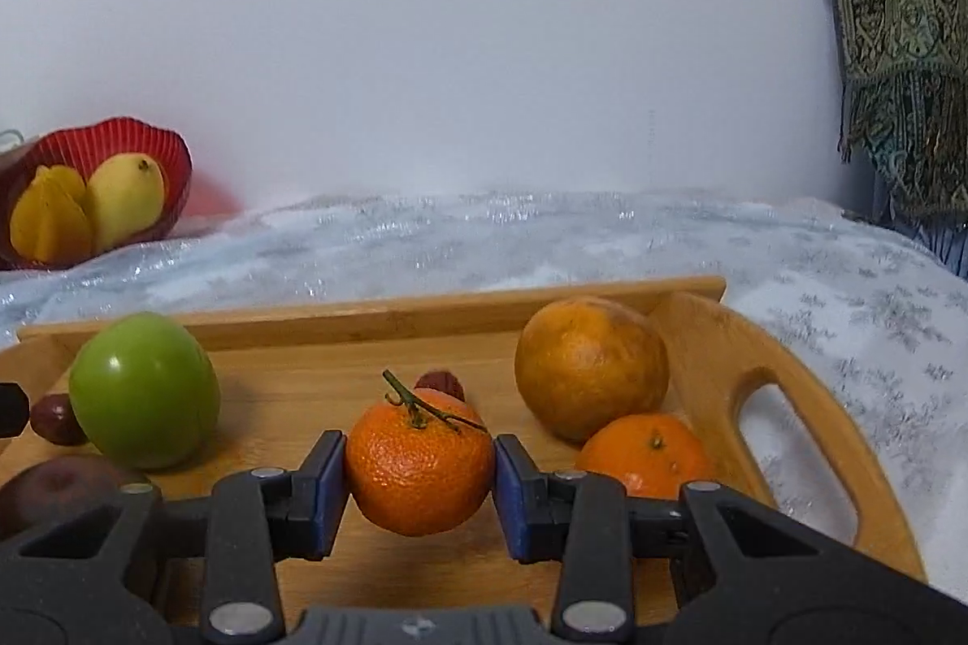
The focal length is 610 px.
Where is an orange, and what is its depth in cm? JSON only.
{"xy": [588, 361], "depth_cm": 18.3}
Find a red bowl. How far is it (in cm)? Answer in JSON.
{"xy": [86, 145], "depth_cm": 57.2}
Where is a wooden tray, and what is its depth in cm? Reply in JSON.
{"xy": [298, 372], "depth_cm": 26.8}
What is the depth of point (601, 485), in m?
0.094
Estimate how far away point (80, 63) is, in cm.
60.5
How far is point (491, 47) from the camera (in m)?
0.578
